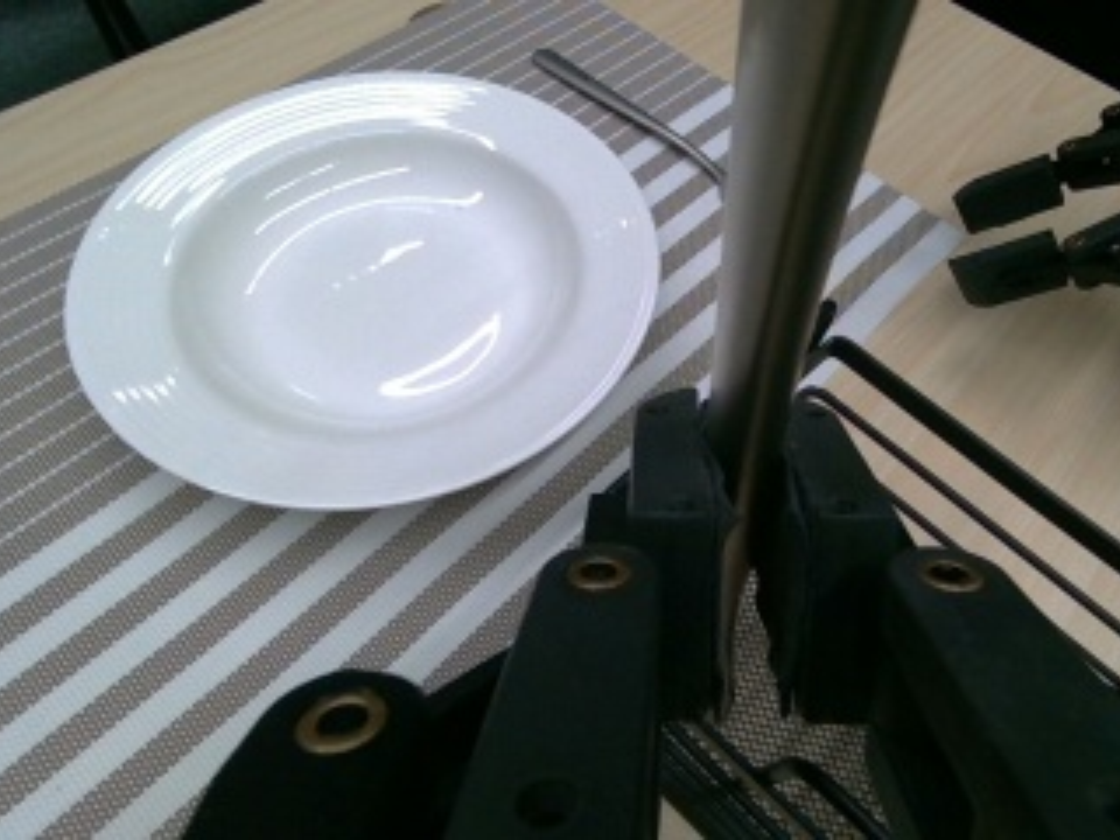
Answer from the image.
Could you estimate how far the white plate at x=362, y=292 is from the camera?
30.8 centimeters
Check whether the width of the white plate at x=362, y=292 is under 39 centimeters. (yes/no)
yes
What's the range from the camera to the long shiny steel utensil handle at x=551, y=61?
40.3 centimeters
